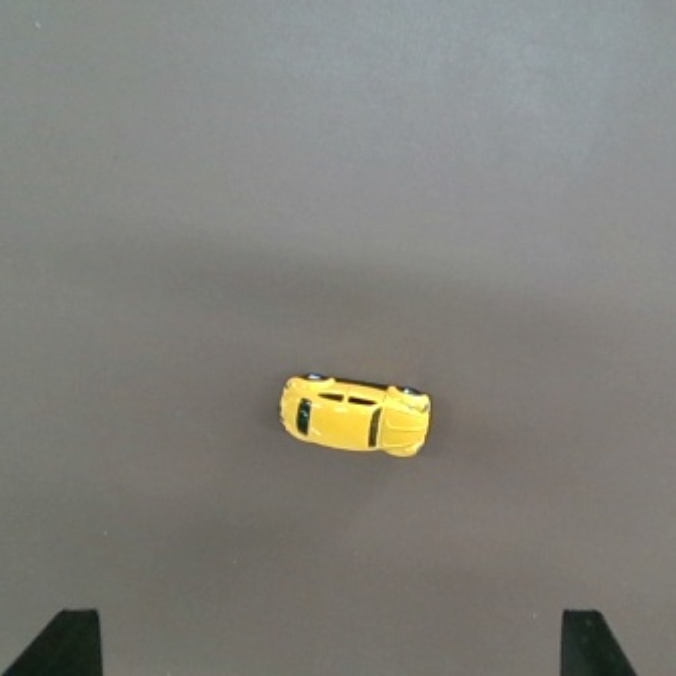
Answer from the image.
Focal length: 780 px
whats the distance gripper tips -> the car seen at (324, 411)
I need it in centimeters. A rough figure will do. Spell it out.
Thirty-seven centimetres
